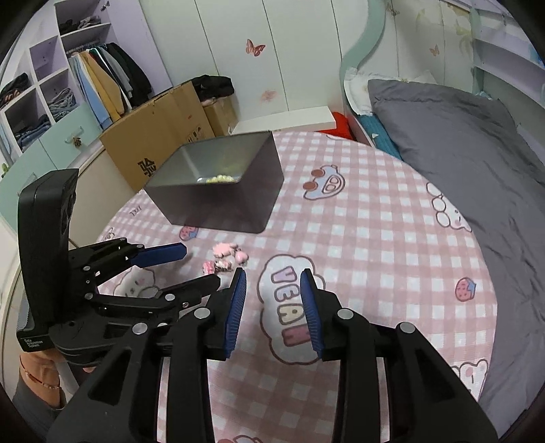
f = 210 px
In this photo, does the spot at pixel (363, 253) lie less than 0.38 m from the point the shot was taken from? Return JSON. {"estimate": true}
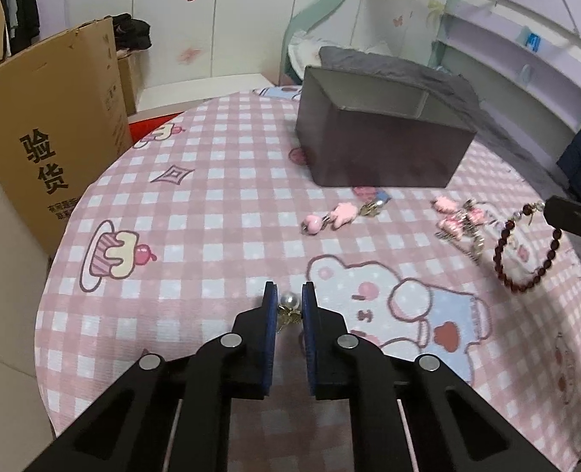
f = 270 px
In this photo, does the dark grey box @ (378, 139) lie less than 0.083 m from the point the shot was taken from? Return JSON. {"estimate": false}
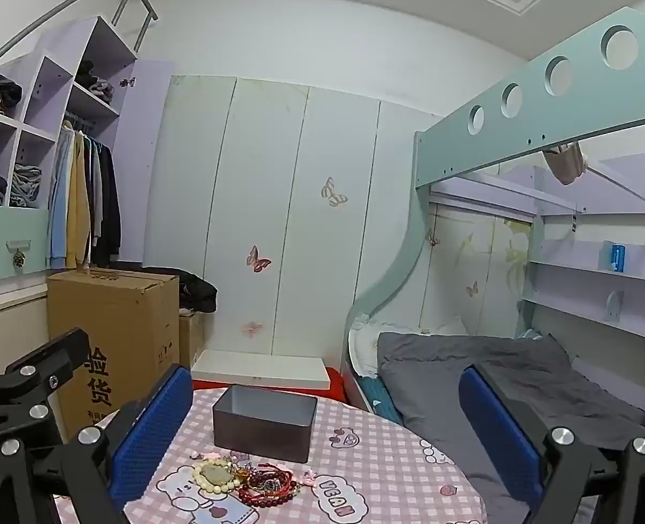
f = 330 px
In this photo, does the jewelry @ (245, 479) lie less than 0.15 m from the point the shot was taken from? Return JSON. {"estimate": false}
